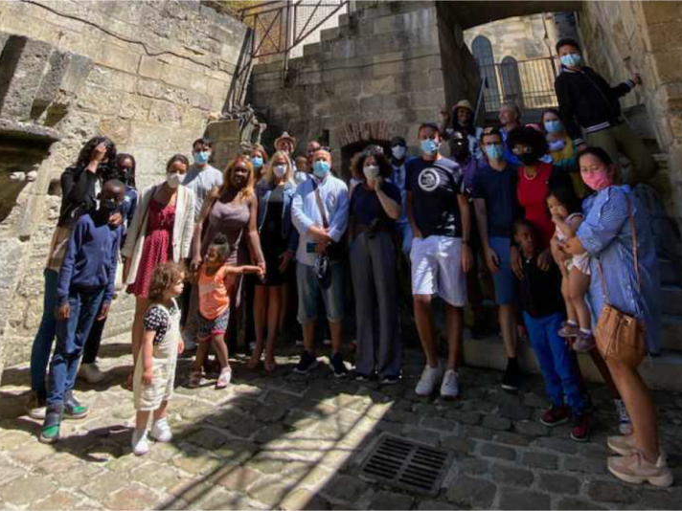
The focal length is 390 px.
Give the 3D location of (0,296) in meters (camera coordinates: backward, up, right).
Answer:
(-2.64, -0.28, -2.34)

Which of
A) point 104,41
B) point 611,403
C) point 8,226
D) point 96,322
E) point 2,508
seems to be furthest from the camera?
point 104,41

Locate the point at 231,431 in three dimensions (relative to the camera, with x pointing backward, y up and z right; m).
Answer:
(-2.95, -1.34, -0.83)

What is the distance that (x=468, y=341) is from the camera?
3966 mm

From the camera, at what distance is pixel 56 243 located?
10.0ft

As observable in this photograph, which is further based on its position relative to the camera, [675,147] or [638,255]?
[675,147]

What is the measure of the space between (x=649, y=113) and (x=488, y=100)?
12.3 m

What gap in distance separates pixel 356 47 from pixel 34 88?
6.14 meters

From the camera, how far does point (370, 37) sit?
23.3 feet

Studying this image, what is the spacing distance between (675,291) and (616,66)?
3.34 meters

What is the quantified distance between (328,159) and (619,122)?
2.86 m

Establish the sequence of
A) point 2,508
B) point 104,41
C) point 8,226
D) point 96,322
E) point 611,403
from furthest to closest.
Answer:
point 104,41
point 96,322
point 611,403
point 8,226
point 2,508

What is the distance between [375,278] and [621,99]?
5366 mm

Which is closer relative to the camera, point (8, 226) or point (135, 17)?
point (8, 226)

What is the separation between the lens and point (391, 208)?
3567 mm

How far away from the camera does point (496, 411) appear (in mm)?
3149

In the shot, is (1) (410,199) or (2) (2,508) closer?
(2) (2,508)

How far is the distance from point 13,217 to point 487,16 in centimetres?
875

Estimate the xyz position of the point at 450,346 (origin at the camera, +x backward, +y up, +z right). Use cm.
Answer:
(-350, -82, 98)

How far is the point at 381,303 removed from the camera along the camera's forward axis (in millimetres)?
3642

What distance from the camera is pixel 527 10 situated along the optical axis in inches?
295

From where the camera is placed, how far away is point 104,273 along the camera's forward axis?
3.13 m

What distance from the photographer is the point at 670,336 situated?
11.2 ft
